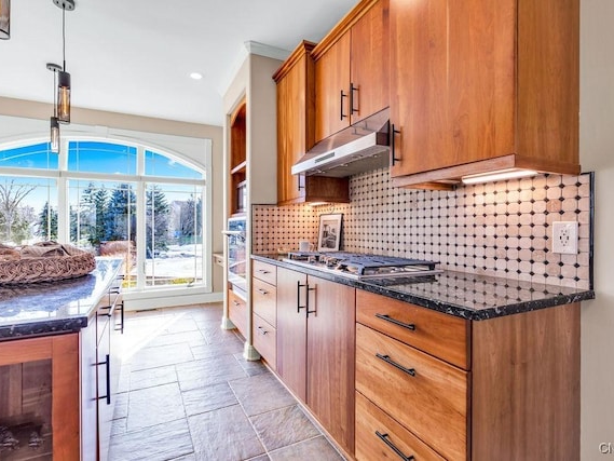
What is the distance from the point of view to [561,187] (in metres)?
1.27

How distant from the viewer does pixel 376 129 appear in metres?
1.72

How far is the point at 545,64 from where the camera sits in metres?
1.14

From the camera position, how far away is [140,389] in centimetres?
224

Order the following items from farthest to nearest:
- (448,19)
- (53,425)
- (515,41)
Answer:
(448,19) > (515,41) > (53,425)

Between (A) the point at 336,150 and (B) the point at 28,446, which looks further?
(A) the point at 336,150

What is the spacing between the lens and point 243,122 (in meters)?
3.55

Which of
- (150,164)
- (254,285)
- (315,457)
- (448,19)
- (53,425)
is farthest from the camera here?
(150,164)

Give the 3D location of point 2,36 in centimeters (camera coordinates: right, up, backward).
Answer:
(-112, 72, -114)

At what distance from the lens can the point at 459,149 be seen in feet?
4.06

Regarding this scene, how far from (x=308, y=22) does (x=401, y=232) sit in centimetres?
173

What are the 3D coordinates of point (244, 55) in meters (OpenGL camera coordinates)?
(-0.56, 1.55, -2.83)

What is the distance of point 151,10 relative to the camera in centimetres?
225

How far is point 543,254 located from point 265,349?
190cm

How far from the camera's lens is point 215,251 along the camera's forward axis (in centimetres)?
481

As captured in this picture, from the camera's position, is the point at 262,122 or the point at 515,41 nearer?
the point at 515,41

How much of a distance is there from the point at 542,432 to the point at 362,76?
6.07ft

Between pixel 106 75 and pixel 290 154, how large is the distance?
218 cm

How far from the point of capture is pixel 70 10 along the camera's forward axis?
2.21 meters

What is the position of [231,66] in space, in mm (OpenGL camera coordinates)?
(-738, 1593, -3096)

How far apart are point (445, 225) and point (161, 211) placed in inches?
159

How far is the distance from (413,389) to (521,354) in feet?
1.16
